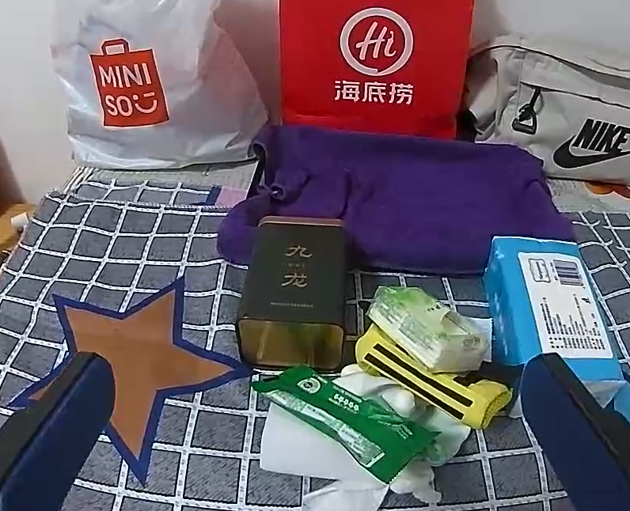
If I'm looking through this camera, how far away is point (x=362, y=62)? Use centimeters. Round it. 54 cm.
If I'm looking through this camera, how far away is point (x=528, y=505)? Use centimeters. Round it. 29 cm.
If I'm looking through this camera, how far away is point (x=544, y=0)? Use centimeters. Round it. 58 cm.
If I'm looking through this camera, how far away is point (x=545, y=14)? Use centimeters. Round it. 59 cm.
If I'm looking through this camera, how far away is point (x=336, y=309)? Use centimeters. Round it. 35 cm.
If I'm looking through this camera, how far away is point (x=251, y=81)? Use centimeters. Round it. 57 cm.
